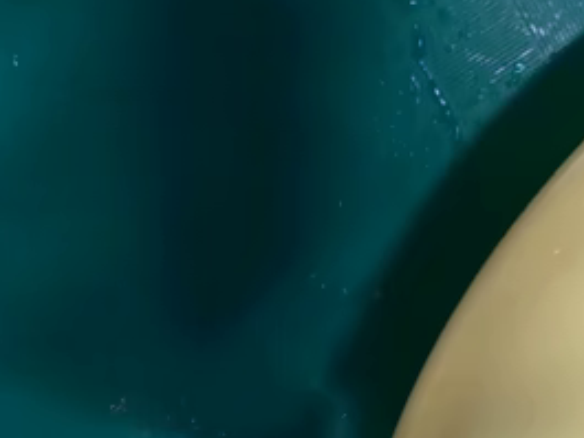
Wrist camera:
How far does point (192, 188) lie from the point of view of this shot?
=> 9.5 cm
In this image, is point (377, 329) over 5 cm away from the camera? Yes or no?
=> yes
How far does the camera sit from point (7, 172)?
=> 9.6 cm
